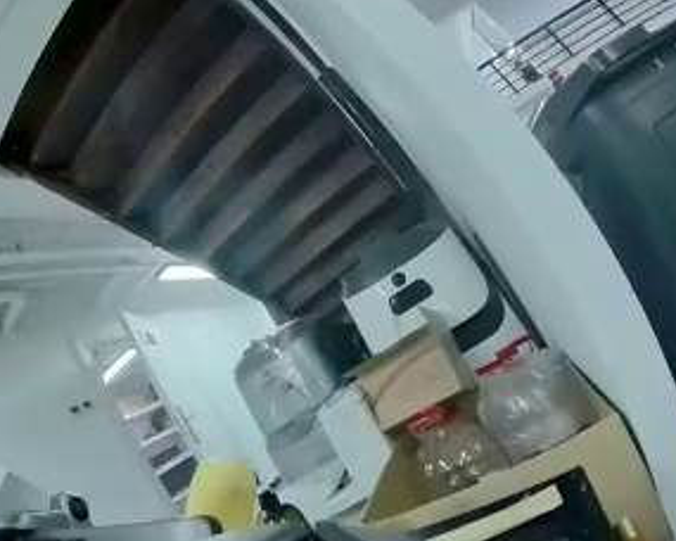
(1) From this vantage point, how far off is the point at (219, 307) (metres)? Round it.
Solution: Somewhere near 3.98 metres.
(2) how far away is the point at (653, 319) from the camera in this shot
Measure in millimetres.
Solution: 665 millimetres or so.
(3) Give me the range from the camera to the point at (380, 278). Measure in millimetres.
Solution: I'd estimate 1332 millimetres.
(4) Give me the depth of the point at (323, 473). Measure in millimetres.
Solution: Close to 1366 millimetres.
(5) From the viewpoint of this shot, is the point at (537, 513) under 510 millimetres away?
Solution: yes
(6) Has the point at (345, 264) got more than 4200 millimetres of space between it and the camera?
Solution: no
